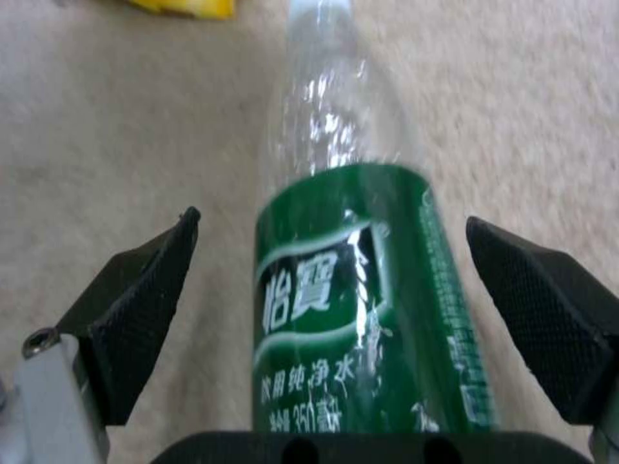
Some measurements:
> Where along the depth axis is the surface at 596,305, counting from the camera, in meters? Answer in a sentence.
The surface at 596,305 appears at a camera distance of 0.075 meters.
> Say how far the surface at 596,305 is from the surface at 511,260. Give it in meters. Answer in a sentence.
From the surface at 596,305 to the surface at 511,260 it is 0.024 meters.
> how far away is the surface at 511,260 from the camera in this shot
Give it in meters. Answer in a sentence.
The surface at 511,260 has a depth from the camera of 0.098 meters.
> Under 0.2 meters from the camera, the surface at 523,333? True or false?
True
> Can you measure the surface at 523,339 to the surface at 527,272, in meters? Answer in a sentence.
The distance from the surface at 523,339 to the surface at 527,272 is 0.015 meters.
